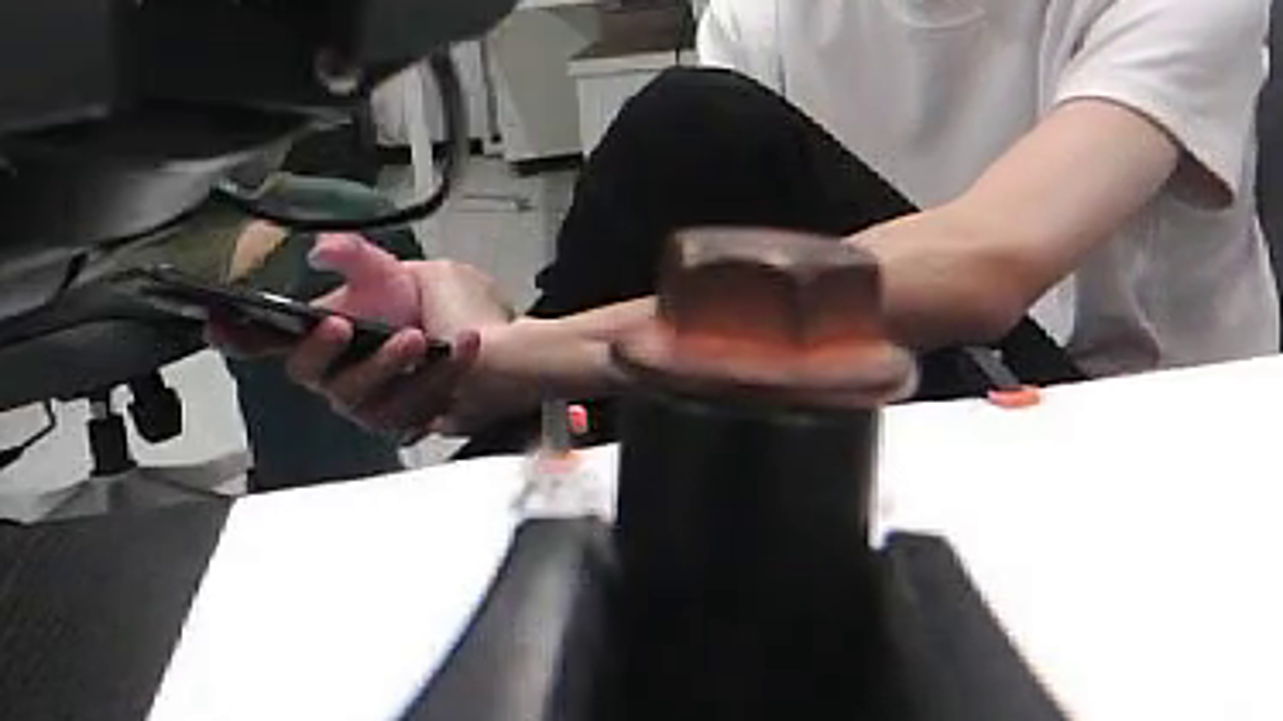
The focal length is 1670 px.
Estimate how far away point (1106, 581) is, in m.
0.552
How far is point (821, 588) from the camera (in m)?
0.105
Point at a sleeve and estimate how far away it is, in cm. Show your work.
Location: (1171, 32)
Endpoints: (1085, 3), (1264, 72)
Size in pixels = √((1264 − 1085)² + (72 − 3)²) = 192 px
Physical size ≈ 10.2 cm
Depth = focal length × physical size / size in pixels = 1670 × 10.2 / 192 = 88.7 cm
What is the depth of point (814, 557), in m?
0.105
